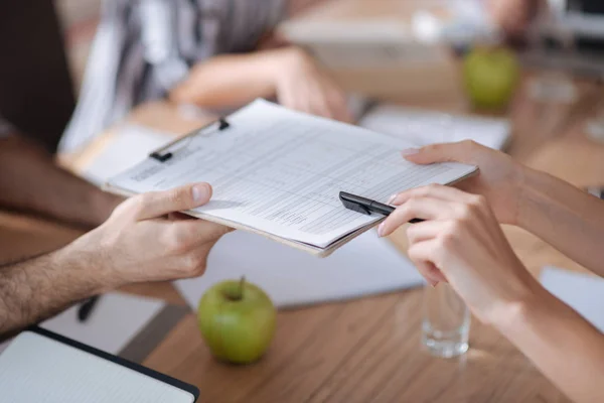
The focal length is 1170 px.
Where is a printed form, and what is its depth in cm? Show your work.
Pixel: (287, 172)
Edge pixels: (115, 178), (471, 172)
Size in pixels = √((471 − 115)² + (178 − 172)²) = 356 px
Real size ≈ 33.1 cm
Distance = focal length × real size ÷ size in pixels = 1170 × 33.1 ÷ 356 = 108.8 cm
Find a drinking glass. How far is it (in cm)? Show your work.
Pixel: (445, 321)
Edge pixels: (439, 283), (450, 357)
Size in pixels = √((450 − 439)² + (357 − 283)²) = 75 px
Real size ≈ 7.4 cm
Distance = focal length × real size ÷ size in pixels = 1170 × 7.4 ÷ 75 = 115.4 cm
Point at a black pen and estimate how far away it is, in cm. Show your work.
Pixel: (367, 206)
Edge pixels: (339, 196), (422, 221)
Size in pixels = √((422 − 339)² + (221 − 196)²) = 87 px
Real size ≈ 7.4 cm
Distance = focal length × real size ÷ size in pixels = 1170 × 7.4 ÷ 87 = 99.5 cm
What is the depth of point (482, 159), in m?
1.12
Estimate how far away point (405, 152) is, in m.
1.08
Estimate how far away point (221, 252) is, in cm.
129.9
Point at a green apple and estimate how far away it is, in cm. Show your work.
Pixel: (237, 320)
Edge pixels: (223, 281), (250, 362)
Size in pixels = √((250 − 223)² + (362 − 281)²) = 85 px
Real size ≈ 8.1 cm
Distance = focal length × real size ÷ size in pixels = 1170 × 8.1 ÷ 85 = 111.5 cm
